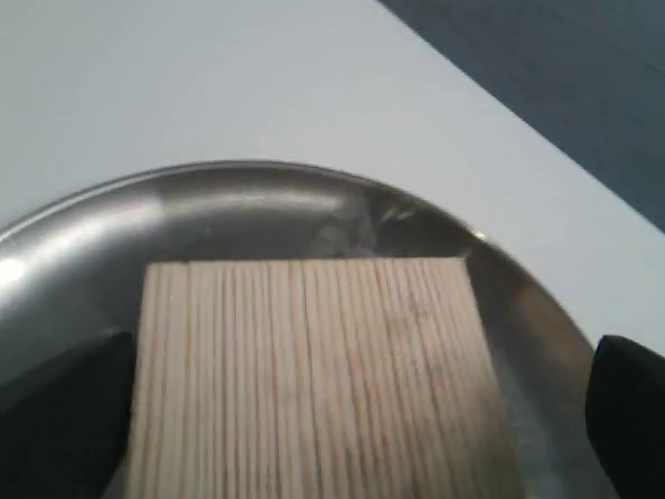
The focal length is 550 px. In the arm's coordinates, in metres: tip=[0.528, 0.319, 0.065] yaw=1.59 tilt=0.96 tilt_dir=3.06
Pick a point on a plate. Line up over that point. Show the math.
Plate: pixel (223, 213)
Where the gripper would land: (365, 400)
Error right in the picture ≈ -0.047 m
Error up in the picture ≈ 0.101 m
Picture right, in the arm's axes = (cos(yaw), sin(yaw)) = (cos(1.59), sin(1.59)) = (-0.019, 1.000)
Picture up, in the arm's axes = (-sin(yaw), cos(yaw)) = (-1.000, -0.019)
Move = error right * picture right + error up * picture up = -0.047 * (-0.019, 1.000) + 0.101 * (-1.000, -0.019) = (-0.100, -0.049) m
Target = tip + move = (0.528, 0.319) + (-0.100, -0.049) = (0.428, 0.270) m
Distance to move = sqrt((-0.100)^2 + (-0.049)^2) = 0.111 m
Already lined up (within 0.02 m)? 0.111 >= 0.02, so no
